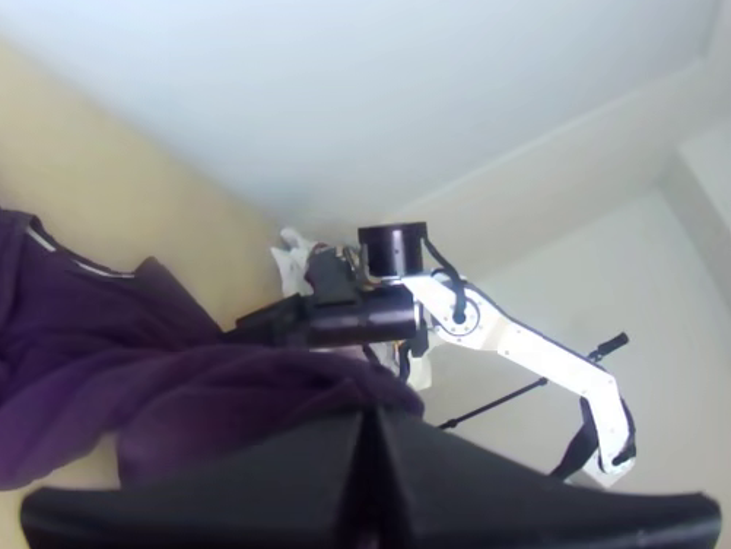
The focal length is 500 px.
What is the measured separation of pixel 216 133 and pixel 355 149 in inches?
12.31

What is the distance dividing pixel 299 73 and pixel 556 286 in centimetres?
171.2

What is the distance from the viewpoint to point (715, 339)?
1.82 meters

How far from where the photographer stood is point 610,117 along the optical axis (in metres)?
1.30

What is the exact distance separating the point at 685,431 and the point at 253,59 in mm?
2122

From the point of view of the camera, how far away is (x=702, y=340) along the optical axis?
6.052ft

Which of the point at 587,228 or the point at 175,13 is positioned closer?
the point at 175,13

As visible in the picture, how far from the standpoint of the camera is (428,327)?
1.702ft

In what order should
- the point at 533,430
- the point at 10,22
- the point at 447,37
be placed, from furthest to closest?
the point at 533,430
the point at 447,37
the point at 10,22

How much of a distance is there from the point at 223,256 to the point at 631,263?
1951 millimetres

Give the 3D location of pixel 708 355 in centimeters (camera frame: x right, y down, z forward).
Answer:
(150.4, 34.5, 181.8)

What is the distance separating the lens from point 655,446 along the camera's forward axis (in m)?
1.80

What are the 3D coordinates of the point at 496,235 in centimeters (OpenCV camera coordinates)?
(48.2, -14.4, 180.6)

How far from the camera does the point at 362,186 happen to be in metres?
1.16

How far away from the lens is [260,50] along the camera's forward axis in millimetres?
698

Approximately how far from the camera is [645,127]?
4.773ft

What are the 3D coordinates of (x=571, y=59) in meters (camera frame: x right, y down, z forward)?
(0.462, -0.488, 0.996)

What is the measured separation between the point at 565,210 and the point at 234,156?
1.41 metres

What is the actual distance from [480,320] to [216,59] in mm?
527

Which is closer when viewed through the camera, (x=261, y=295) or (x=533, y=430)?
(x=261, y=295)

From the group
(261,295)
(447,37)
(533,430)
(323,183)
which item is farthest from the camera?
(533,430)

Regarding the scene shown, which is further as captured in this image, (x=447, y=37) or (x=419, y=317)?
(x=447, y=37)

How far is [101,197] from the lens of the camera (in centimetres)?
46.2
